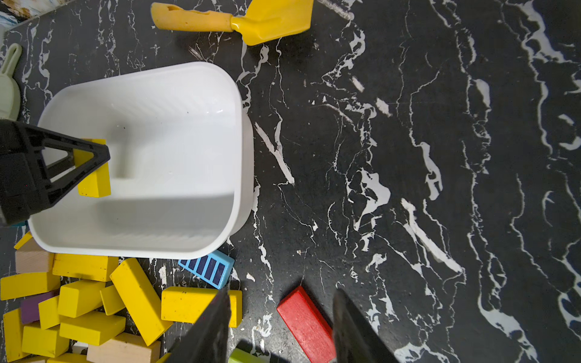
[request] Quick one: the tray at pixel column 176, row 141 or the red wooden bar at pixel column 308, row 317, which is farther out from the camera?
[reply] The tray.
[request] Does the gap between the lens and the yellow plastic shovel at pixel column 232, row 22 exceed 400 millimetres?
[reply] No.
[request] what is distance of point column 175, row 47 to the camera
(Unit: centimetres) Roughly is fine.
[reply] 28 centimetres.
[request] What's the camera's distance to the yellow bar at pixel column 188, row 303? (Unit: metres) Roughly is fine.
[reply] 0.22 metres.
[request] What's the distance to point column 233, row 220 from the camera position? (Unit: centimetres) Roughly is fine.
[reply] 16 centimetres.
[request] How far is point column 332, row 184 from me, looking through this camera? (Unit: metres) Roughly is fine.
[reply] 0.21 metres.
